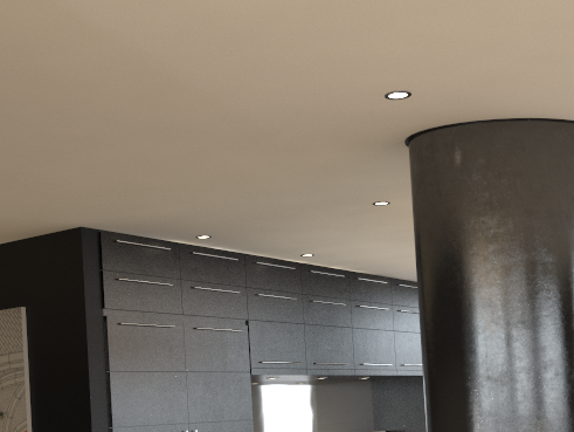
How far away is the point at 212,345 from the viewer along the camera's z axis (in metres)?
7.05

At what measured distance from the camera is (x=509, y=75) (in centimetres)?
395

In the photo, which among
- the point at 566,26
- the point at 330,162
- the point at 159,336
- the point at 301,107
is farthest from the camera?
the point at 159,336

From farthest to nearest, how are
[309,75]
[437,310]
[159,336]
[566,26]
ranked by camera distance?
[159,336] → [437,310] → [309,75] → [566,26]

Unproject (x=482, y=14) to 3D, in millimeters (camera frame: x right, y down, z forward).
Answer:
(612, -619, 3356)

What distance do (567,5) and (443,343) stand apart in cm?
164

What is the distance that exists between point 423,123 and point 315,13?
135 cm

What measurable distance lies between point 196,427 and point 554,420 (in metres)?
3.09

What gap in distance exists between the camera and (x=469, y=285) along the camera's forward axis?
4.41 metres

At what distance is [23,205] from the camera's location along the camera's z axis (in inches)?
222

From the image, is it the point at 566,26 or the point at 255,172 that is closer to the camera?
the point at 566,26

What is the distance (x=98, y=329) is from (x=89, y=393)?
40 cm

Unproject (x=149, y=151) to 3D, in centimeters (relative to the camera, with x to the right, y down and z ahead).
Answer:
(-61, -28, 472)

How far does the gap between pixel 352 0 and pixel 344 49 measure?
41 cm

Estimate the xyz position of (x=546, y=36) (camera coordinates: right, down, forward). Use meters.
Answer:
(0.87, -0.59, 3.57)

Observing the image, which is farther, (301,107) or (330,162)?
(330,162)

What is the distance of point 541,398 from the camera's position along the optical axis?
14.1 feet

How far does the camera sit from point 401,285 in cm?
937

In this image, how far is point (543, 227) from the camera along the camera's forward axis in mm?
4440

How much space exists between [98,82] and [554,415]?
2.27 m

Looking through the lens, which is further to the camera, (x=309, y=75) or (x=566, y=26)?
(x=309, y=75)

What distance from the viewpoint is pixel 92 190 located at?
17.7 feet

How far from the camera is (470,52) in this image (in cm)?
368
